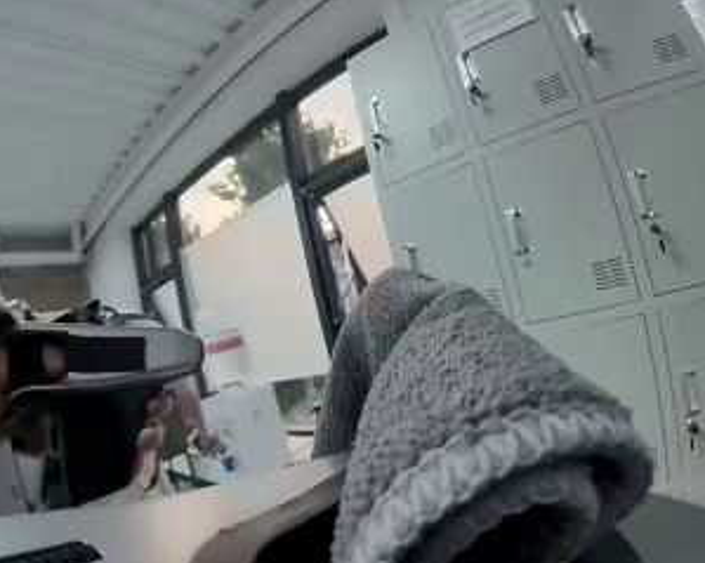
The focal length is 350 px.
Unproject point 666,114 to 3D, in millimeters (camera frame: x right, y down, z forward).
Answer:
(639, -357, 524)

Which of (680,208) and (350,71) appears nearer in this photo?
(680,208)

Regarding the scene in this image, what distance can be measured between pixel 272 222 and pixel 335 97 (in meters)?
0.898

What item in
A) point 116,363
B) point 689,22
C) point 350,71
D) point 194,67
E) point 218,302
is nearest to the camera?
point 116,363

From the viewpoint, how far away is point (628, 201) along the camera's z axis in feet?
1.953

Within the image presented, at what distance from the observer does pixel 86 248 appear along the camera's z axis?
392.3 cm

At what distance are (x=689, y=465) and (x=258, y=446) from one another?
177.4cm

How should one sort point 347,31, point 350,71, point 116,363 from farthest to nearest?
point 347,31
point 350,71
point 116,363

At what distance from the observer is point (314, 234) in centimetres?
209.8

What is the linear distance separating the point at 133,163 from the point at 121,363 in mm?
3376

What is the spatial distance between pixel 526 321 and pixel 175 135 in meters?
2.835

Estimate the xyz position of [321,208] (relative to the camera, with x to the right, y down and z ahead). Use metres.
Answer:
(-0.189, -0.438, 2.136)

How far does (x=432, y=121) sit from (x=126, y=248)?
12.807ft

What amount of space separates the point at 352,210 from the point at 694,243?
170.9 cm

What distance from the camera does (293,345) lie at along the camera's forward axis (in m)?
2.326

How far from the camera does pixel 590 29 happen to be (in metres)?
0.596

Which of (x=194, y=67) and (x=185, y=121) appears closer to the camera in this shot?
(x=194, y=67)

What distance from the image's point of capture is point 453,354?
70 millimetres

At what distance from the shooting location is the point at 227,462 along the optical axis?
179.0 centimetres

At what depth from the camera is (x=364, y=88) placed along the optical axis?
0.993 m

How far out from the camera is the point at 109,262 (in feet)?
11.884

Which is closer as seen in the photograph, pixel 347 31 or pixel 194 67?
pixel 347 31

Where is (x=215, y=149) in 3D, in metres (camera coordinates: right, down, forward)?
(-1.117, -1.044, 2.749)
